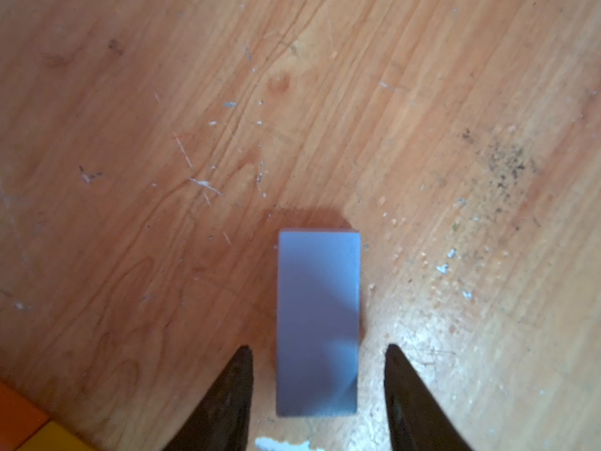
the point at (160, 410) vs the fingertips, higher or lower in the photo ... Lower.
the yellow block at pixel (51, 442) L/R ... Left.
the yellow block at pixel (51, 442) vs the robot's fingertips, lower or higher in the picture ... Lower.
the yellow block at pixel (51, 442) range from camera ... 9 centimeters.
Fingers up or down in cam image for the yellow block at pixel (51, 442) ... Down.
